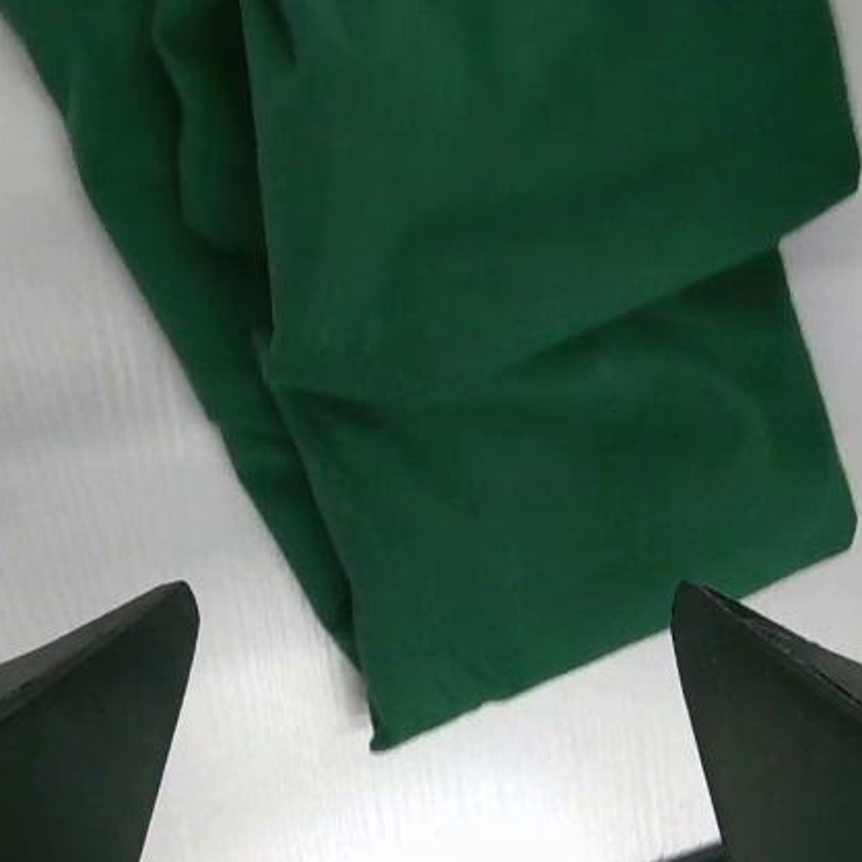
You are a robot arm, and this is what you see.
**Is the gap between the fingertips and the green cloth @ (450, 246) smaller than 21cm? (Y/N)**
Y

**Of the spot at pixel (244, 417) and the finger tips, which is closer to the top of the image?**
the spot at pixel (244, 417)

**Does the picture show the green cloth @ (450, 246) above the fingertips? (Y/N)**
Y

